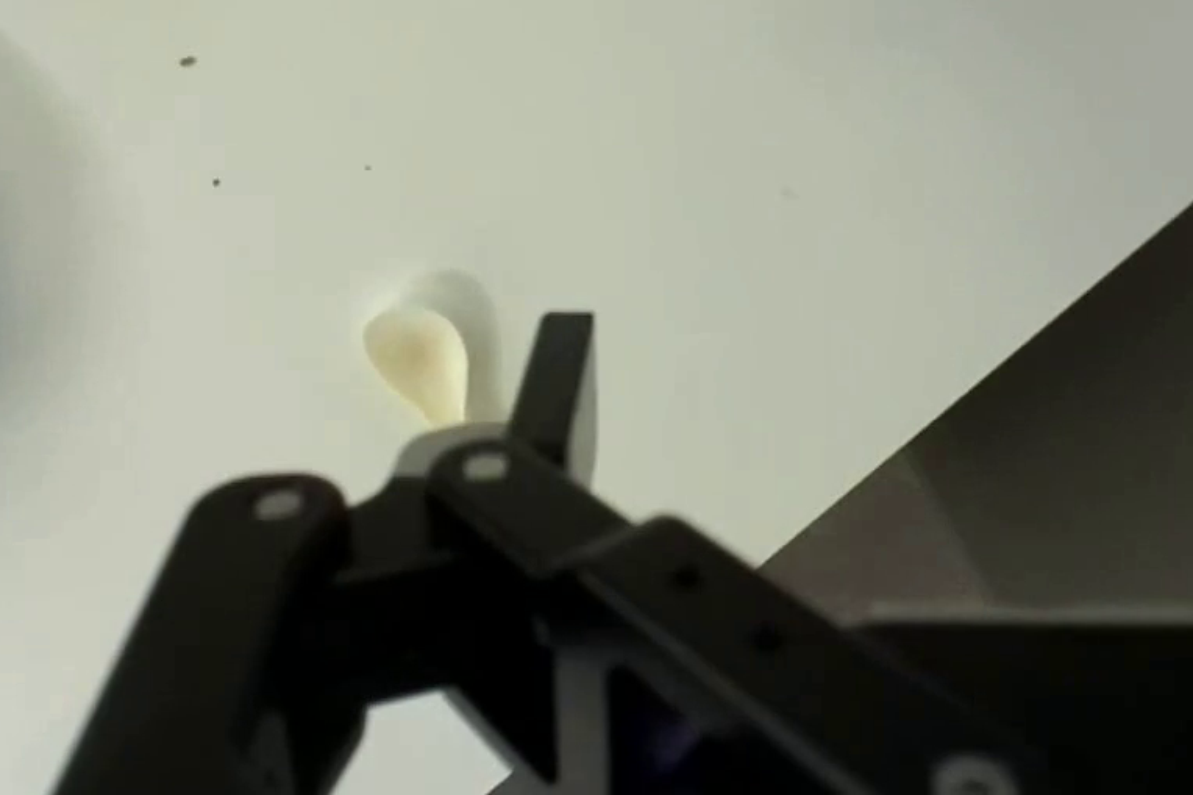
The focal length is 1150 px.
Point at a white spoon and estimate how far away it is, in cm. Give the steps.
Position in the image: (414, 344)
Endpoints: (381, 313), (466, 402)
Span in pixels = sqrt((466 - 381)^2 + (402 - 313)^2) = 123 px
Real span ≈ 4.6 cm
Depth = focal length * real span / span in pixels = 1150 * 4.6 / 123 = 43.0 cm
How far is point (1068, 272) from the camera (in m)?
0.411
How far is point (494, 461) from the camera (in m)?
0.116
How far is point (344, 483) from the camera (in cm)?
44.9
